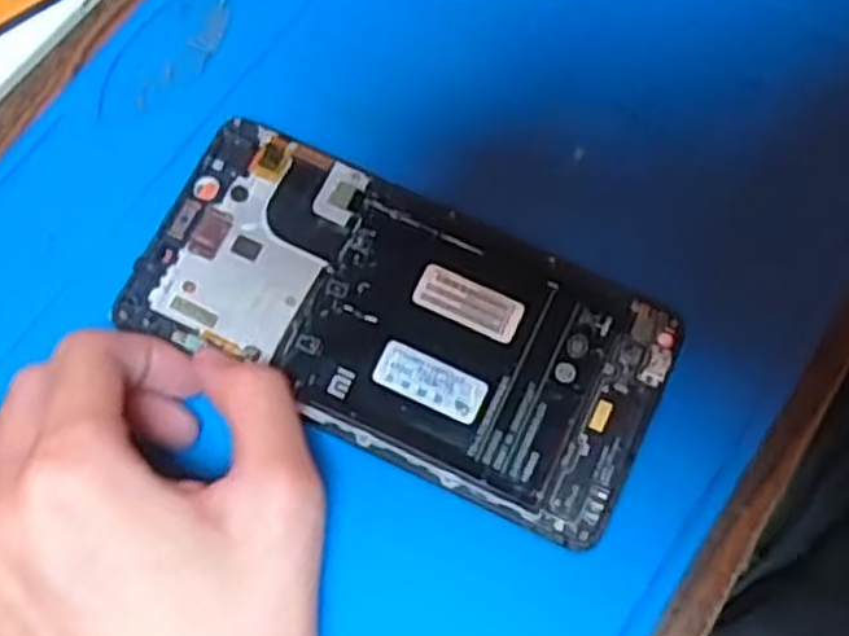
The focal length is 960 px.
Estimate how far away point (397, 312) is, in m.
0.270
